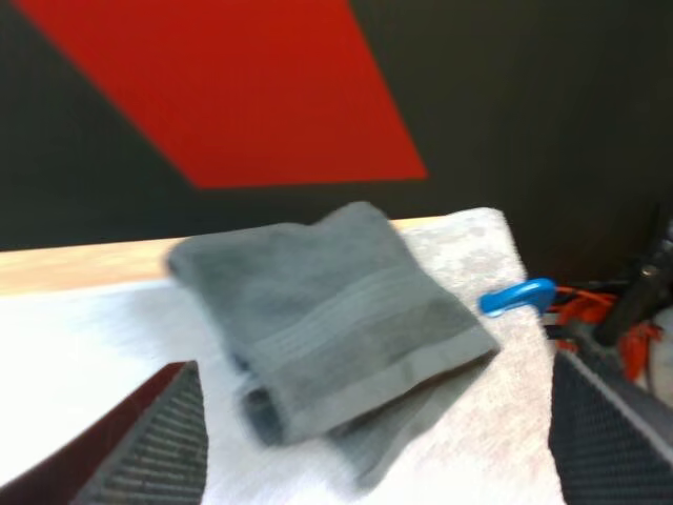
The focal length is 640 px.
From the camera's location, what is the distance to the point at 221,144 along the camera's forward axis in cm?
65.7

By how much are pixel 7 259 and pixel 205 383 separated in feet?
0.546

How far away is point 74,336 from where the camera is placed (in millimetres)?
407

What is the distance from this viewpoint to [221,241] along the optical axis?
39.3 cm

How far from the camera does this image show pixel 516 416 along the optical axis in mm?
395

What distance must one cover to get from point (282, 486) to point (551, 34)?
1.461 ft

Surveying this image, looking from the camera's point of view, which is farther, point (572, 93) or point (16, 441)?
point (572, 93)

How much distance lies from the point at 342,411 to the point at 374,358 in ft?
0.127

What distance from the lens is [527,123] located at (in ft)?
2.162

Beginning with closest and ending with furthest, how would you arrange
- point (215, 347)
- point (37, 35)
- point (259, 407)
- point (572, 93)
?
point (259, 407), point (215, 347), point (37, 35), point (572, 93)

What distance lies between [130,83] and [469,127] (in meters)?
0.330

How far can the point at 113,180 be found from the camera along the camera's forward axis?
26.61 inches

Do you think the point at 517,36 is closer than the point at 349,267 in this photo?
No

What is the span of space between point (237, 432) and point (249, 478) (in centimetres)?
2.7

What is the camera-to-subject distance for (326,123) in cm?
63.6

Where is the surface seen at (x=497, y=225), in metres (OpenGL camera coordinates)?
(0.113, 0.027, -0.472)

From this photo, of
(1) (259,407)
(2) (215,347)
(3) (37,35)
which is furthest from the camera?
(3) (37,35)

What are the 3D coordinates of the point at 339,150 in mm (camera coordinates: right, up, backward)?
(-5, 117, -671)

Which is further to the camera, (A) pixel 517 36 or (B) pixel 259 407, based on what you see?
(A) pixel 517 36

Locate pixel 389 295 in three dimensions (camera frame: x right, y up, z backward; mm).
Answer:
(27, -19, -378)

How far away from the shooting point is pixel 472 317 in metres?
0.391

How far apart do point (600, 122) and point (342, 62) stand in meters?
0.285

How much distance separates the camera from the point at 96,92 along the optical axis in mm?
576
